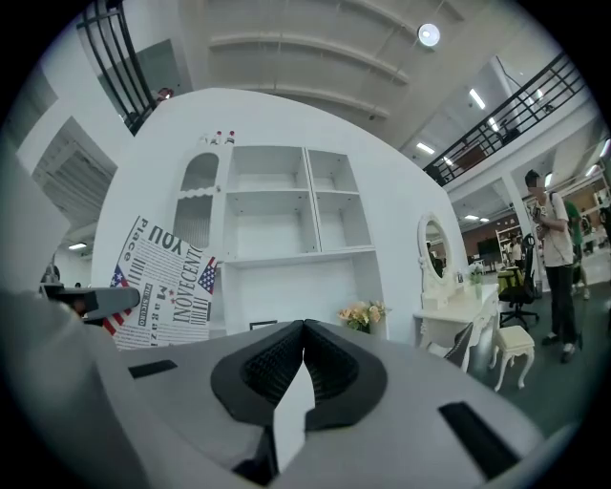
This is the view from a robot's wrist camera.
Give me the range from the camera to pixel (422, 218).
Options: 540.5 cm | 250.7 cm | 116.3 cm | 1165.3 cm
116.3 cm
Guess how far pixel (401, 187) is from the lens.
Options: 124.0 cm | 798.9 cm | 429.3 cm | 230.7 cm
124.0 cm
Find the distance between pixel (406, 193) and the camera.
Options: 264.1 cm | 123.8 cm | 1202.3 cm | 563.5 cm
123.8 cm
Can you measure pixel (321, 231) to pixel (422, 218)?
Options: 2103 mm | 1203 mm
1203 mm
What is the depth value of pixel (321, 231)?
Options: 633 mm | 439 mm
633 mm
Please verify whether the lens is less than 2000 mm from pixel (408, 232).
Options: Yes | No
Yes
